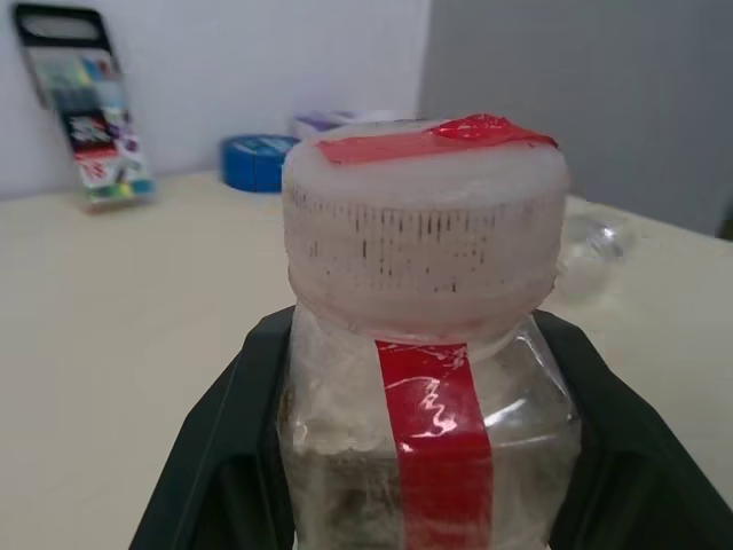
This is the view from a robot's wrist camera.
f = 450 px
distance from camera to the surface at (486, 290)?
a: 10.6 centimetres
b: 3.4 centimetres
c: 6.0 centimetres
c
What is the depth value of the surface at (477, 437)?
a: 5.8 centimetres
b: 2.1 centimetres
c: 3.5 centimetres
a
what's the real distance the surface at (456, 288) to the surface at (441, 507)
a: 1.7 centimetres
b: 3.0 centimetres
b
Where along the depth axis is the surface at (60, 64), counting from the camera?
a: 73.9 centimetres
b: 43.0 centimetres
b
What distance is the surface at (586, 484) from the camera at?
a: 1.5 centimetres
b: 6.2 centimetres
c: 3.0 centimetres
b
